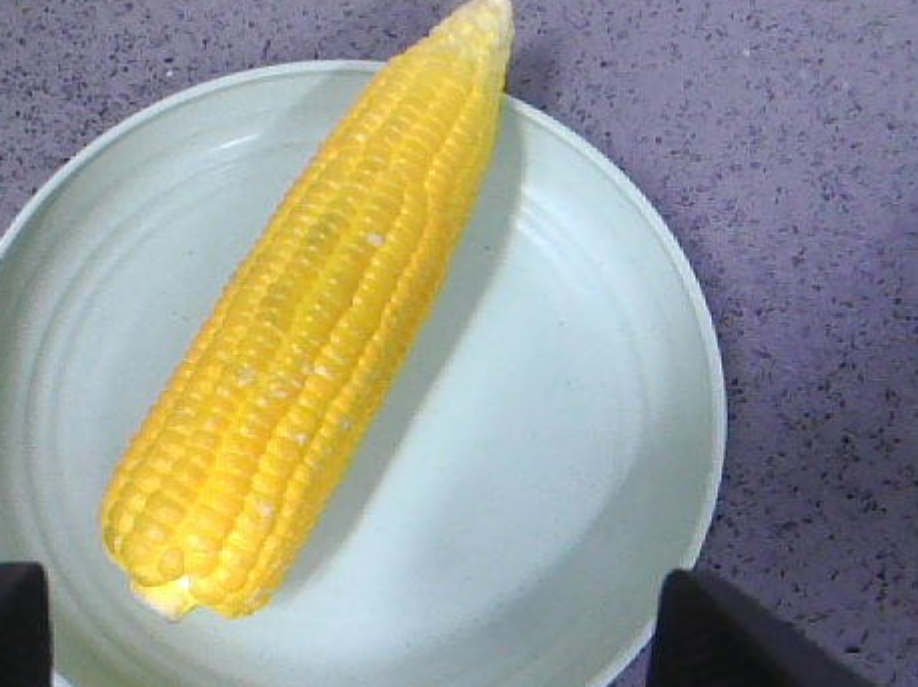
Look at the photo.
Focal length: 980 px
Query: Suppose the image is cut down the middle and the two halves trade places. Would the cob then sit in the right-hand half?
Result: Yes.
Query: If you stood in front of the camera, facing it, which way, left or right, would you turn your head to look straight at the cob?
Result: Right.
